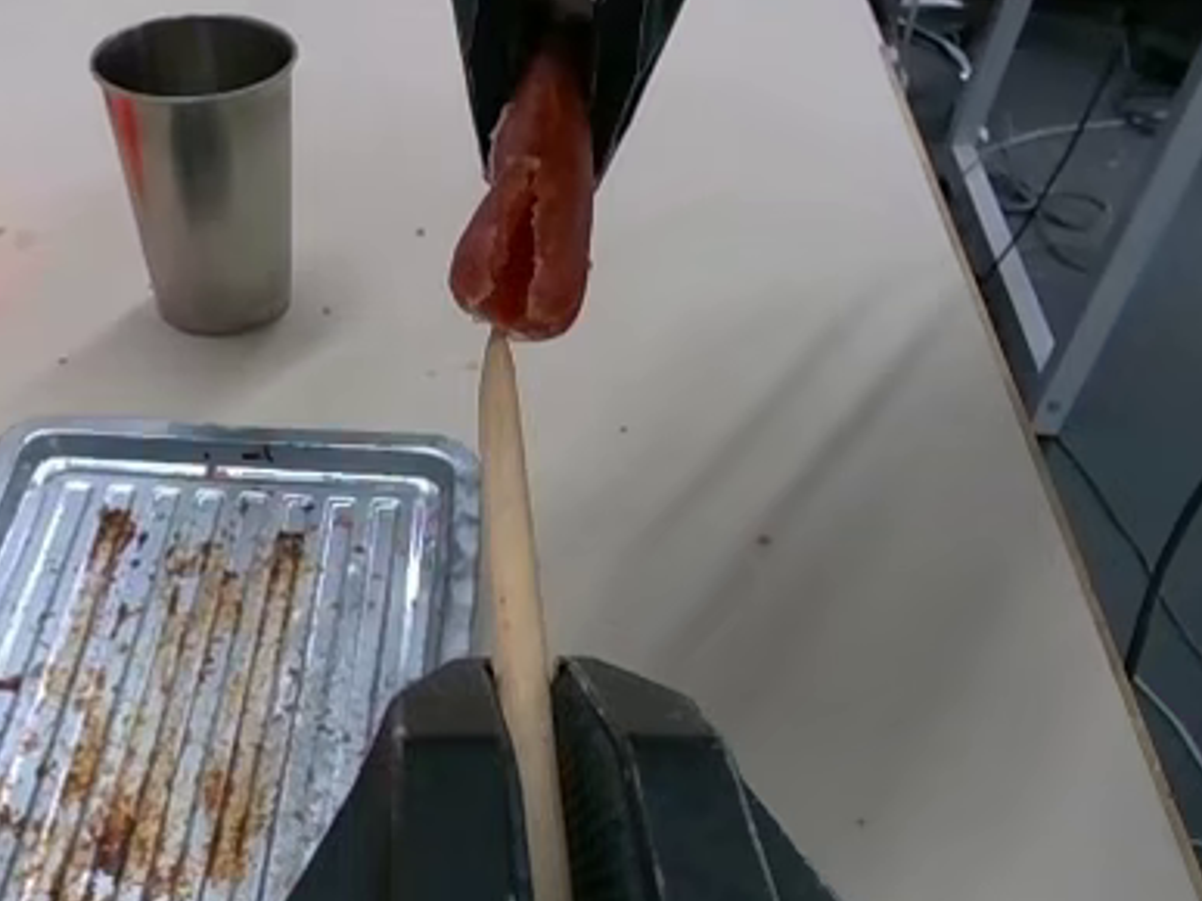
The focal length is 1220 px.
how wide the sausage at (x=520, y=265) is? 1.4 cm
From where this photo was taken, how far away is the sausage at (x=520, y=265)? 14.6 cm
